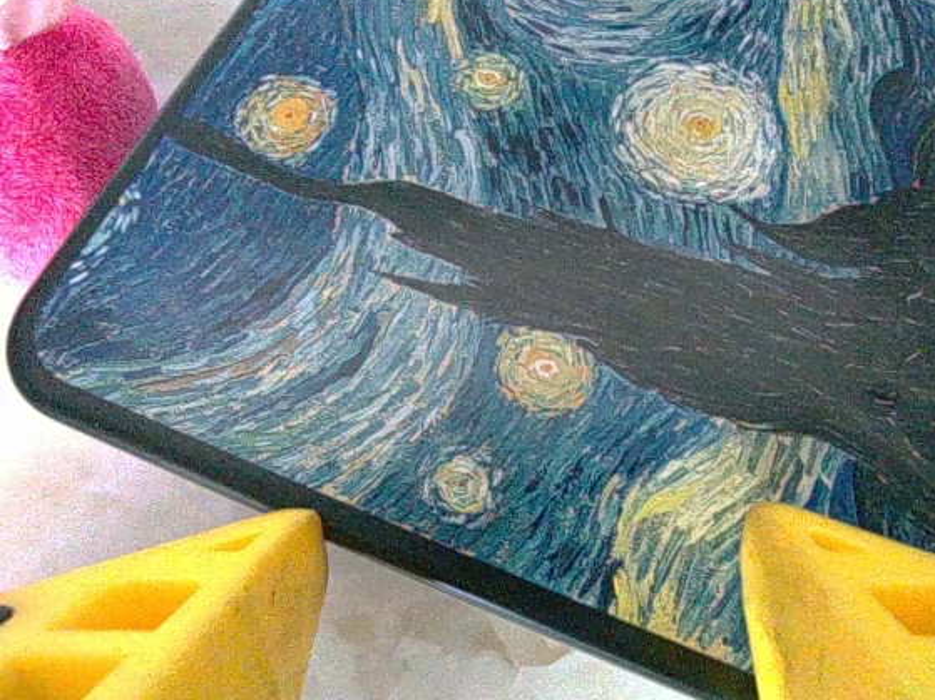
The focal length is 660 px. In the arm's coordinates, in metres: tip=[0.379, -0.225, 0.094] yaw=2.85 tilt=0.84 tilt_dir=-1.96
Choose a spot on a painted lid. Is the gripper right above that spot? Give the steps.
Painted lid: pixel (669, 233)
Going straight down, the gripper lands at: (529, 544)
Error right in the picture ≈ 0.023 m
Error up in the picture ≈ 0.050 m
Picture right, in the arm's axes = (cos(yaw), sin(yaw)) = (cos(2.85), sin(2.85)) = (-0.958, 0.287)
Picture up, in the arm's axes = (-sin(yaw), cos(yaw)) = (-0.287, -0.958)
Move = error right × picture right + error up × picture up = 0.023 × (-0.958, 0.287) + 0.050 × (-0.287, -0.958) = (-0.036, -0.041) m
New position = tip + move = (0.379, -0.225) + (-0.036, -0.041) = (0.343, -0.266) m
Distance to move = √((-0.036)² + (-0.041)²) = 0.055 m
Lined up (within 0.02 m)? 0.055 ≥ 0.02, so no
